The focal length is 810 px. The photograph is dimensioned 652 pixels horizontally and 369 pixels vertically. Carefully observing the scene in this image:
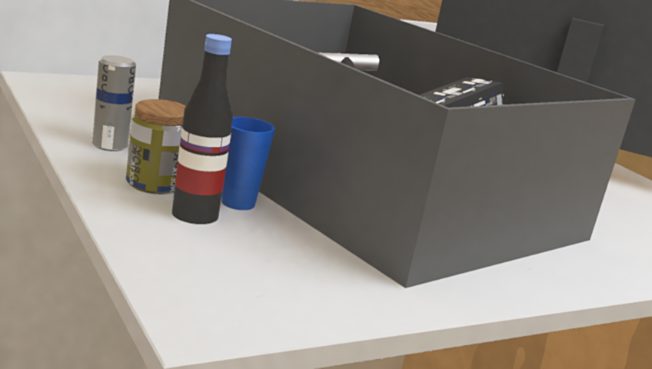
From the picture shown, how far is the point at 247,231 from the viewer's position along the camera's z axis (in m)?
1.015

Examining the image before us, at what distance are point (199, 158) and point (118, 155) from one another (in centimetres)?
25.5

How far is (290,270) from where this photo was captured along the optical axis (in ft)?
3.068

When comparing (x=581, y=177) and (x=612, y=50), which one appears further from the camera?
(x=612, y=50)

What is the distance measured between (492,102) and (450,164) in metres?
0.343

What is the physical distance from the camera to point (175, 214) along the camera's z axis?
39.91 inches

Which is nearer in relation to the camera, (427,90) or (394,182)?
(394,182)

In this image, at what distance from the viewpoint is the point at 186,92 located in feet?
4.167

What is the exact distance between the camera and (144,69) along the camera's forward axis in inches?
63.23

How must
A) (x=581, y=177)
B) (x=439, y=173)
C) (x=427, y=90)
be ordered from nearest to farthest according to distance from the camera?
(x=439, y=173) → (x=581, y=177) → (x=427, y=90)

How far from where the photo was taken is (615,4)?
4.619 ft

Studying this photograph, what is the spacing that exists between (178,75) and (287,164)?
301 millimetres

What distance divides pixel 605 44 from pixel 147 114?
0.841 m

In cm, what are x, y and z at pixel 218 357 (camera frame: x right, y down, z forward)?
(-9.9, 16.0, 74.5)

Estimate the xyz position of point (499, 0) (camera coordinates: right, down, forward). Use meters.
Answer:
(0.316, -0.336, 1.471)

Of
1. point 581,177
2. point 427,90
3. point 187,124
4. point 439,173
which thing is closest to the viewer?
point 439,173

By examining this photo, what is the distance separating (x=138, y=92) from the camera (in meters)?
1.507

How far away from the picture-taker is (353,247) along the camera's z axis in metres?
1.008

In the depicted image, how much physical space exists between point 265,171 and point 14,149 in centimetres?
66.0

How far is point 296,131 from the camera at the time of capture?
1.072 m

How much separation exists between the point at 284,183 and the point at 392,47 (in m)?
0.474

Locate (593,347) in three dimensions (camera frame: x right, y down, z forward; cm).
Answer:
(56.7, 34.5, 171.1)
